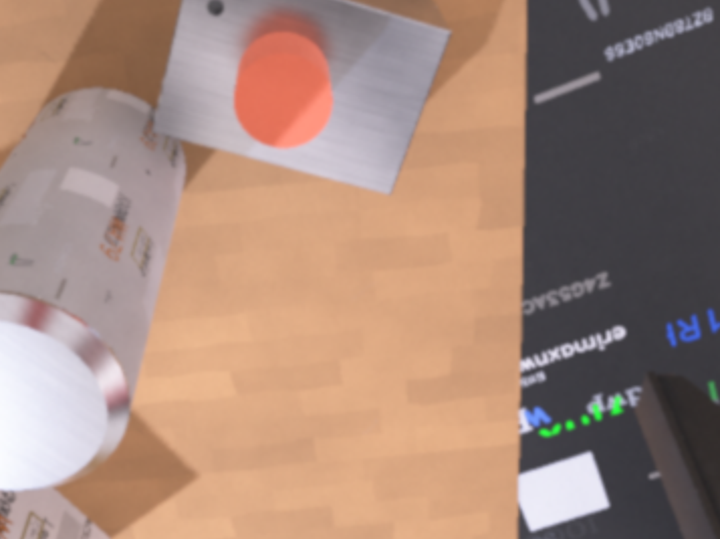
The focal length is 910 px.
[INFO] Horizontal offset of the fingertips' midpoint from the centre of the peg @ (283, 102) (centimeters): 0.5
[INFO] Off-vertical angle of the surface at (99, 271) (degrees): 0
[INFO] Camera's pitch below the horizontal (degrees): 60
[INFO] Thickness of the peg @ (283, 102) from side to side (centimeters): 2.6
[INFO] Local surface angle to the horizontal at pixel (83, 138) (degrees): 90
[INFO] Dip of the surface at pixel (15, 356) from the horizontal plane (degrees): 0
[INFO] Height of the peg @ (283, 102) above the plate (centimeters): 2.0
